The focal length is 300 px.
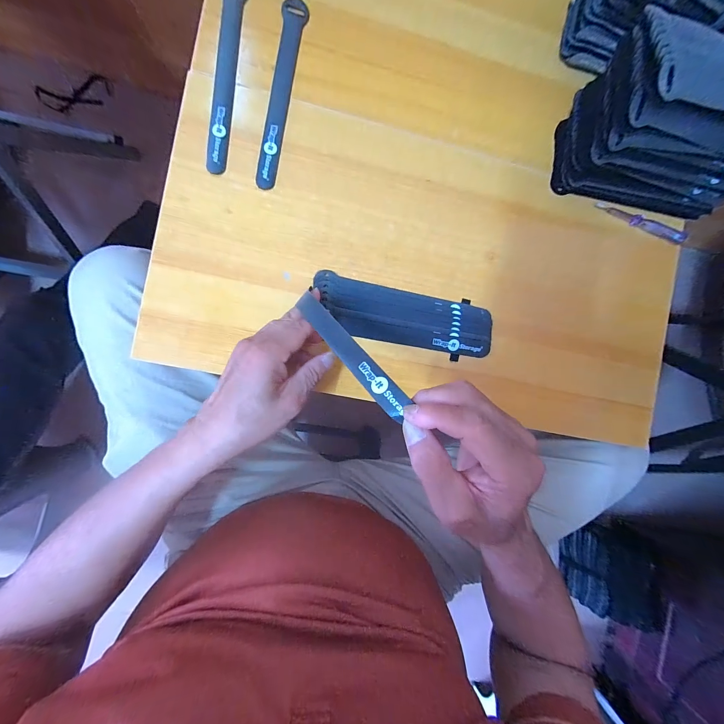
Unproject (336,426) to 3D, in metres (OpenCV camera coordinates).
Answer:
(-0.040, 0.101, 0.481)

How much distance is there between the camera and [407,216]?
337 millimetres

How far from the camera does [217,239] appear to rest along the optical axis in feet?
1.03

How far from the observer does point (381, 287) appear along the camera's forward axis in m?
0.33

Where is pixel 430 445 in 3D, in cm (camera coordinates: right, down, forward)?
(4.5, 5.4, 19.8)

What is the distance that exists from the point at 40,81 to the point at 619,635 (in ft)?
6.63

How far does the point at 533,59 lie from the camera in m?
0.36

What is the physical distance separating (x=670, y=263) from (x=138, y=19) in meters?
1.22

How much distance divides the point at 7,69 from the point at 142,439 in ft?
2.94

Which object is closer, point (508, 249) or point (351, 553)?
point (351, 553)

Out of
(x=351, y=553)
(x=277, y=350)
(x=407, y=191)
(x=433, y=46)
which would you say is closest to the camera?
(x=277, y=350)

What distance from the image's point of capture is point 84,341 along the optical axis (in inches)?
13.35

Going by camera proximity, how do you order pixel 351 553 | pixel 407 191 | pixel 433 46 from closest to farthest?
pixel 351 553 < pixel 407 191 < pixel 433 46

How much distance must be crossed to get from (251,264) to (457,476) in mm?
278

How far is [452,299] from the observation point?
345 mm

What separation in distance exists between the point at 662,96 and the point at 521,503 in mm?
343

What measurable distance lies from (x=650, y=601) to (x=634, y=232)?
39.94 inches

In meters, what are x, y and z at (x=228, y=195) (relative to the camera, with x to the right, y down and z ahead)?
(-0.138, -0.173, 0.316)

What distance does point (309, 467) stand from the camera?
42.9 cm

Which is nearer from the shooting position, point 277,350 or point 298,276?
point 277,350

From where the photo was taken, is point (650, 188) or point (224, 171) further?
point (650, 188)

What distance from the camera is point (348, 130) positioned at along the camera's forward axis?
0.34m

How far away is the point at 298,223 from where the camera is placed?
32.3 centimetres
